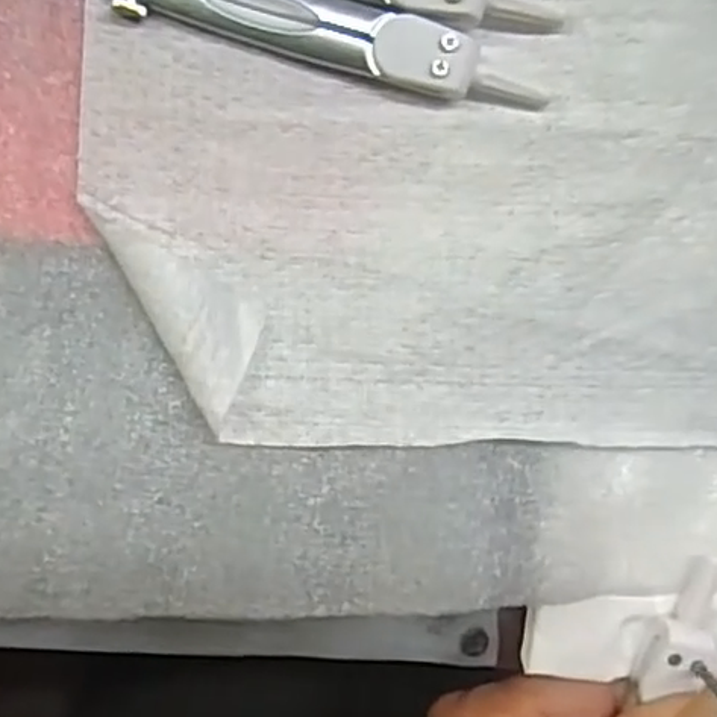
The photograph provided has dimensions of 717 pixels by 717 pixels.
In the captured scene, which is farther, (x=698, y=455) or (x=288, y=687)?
(x=288, y=687)

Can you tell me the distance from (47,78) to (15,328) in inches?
2.29

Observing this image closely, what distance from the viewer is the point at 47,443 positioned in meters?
0.194

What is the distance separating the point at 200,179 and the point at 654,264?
4.35 inches

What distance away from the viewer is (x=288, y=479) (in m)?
0.200

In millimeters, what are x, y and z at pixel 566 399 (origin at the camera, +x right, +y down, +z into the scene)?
(49, 10, 216)

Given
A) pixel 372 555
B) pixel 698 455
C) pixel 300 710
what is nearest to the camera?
pixel 372 555

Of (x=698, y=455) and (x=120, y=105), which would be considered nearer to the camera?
(x=120, y=105)

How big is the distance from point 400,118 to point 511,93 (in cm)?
2.6

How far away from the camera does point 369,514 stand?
20.0cm

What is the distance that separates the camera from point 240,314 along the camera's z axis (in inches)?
7.83

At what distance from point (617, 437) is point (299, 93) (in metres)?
0.112

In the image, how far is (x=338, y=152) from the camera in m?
0.207

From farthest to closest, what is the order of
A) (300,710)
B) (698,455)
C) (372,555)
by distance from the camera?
(300,710) > (698,455) > (372,555)

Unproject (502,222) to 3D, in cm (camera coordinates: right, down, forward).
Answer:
(3.4, -3.2, 21.0)

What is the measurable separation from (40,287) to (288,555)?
8.2 cm

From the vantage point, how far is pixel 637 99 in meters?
0.210

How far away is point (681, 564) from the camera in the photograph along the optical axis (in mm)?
229

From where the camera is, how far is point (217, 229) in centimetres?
20.3

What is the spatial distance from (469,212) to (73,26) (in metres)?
0.101

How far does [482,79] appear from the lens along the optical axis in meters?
0.203

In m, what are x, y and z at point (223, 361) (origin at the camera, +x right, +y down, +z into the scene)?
(-0.030, 0.001, 0.195)

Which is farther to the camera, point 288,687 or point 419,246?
point 288,687
